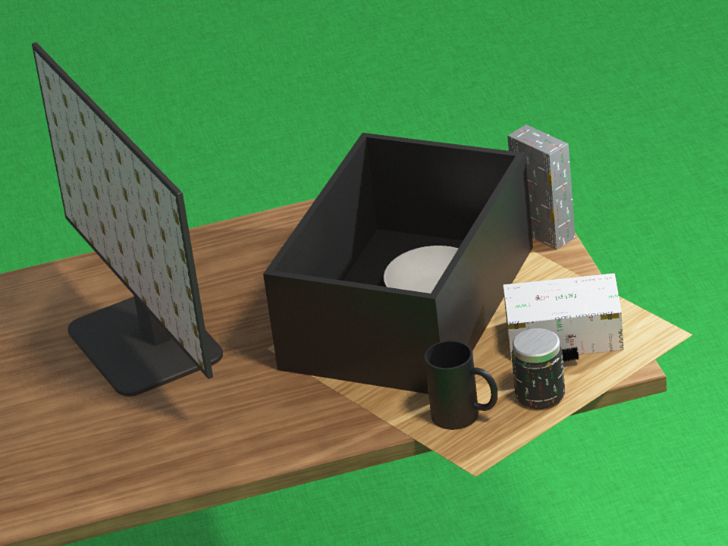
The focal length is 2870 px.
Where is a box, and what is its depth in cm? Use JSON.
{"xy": [547, 185], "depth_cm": 425.6}
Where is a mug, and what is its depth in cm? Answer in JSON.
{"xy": [455, 385], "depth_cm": 393.5}
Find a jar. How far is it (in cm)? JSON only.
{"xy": [538, 368], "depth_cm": 395.0}
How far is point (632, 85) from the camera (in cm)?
604.2
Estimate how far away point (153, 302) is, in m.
4.09
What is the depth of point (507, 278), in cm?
423.0
